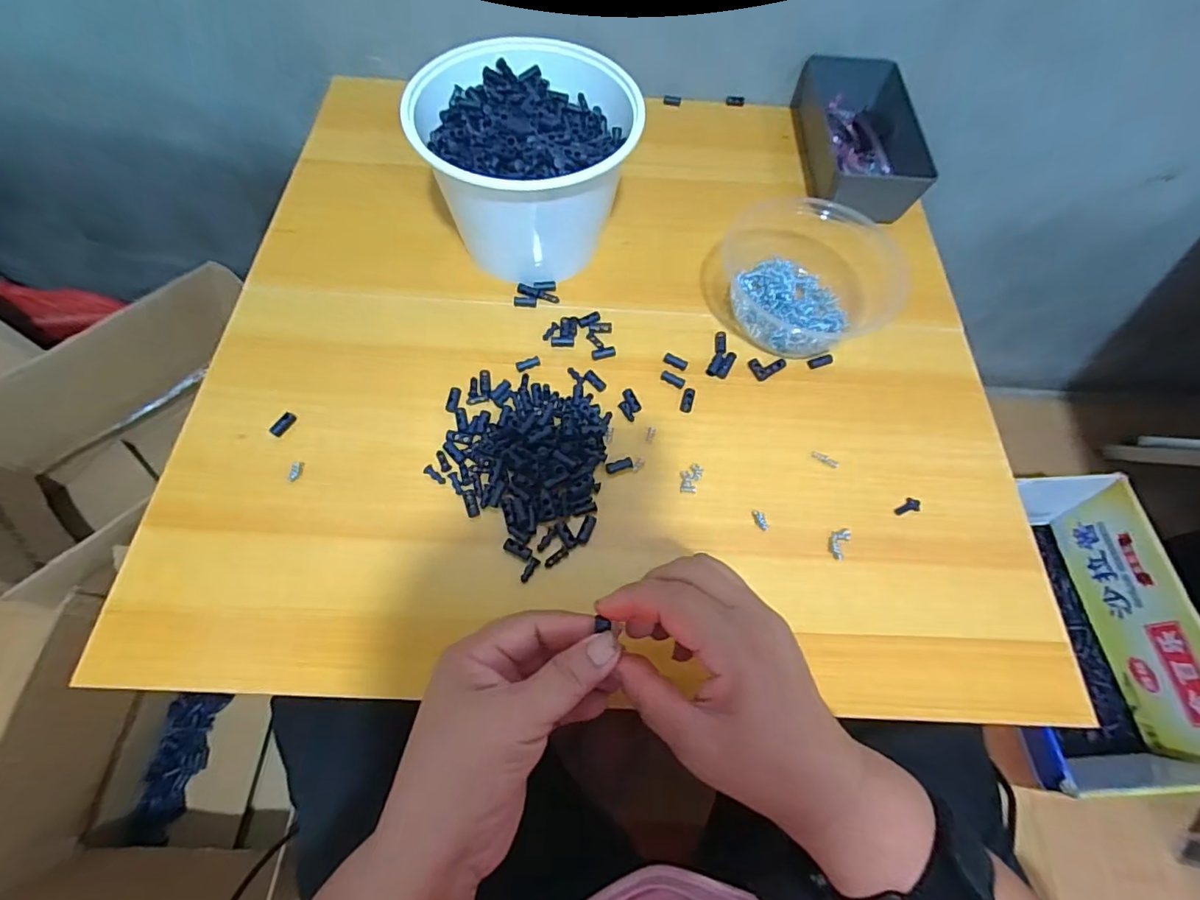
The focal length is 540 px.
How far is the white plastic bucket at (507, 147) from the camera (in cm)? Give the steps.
Edge pixels: (521, 36), (521, 285)
Physical size ≈ 20.0 cm
Size in the image = 285 - 36 = 249 px
Depth = focal length · physical size / size in the image = 540 · 20.0 / 249 = 43.4 cm
